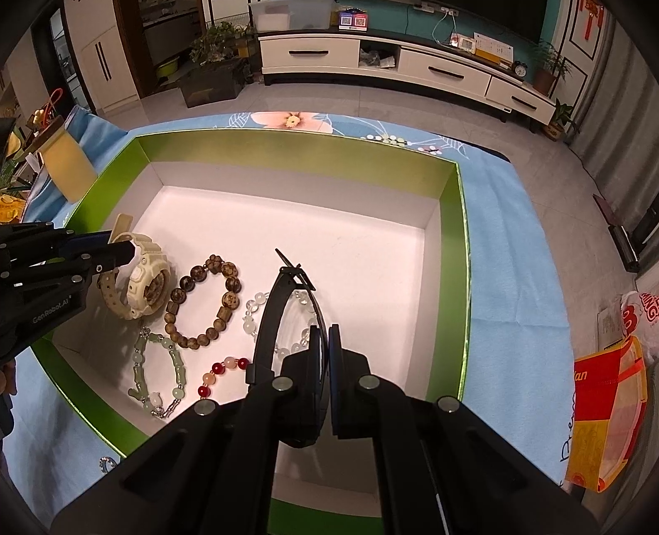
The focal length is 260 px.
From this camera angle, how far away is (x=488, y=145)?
3.614 ft

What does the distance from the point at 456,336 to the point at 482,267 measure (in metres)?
0.125

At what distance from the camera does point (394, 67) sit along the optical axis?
3.875ft

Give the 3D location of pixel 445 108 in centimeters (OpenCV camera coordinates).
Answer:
(73.8, -100.6, 126.5)

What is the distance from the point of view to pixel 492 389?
0.463ft

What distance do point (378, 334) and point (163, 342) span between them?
0.501 feet

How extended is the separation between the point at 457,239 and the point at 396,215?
0.080m

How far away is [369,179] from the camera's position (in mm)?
170

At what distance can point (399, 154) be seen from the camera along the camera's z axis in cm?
14.5

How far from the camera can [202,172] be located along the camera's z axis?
0.653 feet

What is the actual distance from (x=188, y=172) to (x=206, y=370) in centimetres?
17.6

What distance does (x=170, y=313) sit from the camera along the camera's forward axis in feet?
0.523

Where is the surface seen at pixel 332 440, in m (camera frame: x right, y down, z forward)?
(0.002, 0.103, 0.128)

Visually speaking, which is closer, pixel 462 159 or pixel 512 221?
pixel 512 221

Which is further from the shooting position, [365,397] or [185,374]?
[185,374]

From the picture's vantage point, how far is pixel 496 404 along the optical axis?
0.135 m

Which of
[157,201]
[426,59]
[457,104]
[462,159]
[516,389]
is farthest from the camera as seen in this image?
[457,104]

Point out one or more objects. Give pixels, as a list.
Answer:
- clear bead bracelet (254, 315)
- pale green bracelet (158, 371)
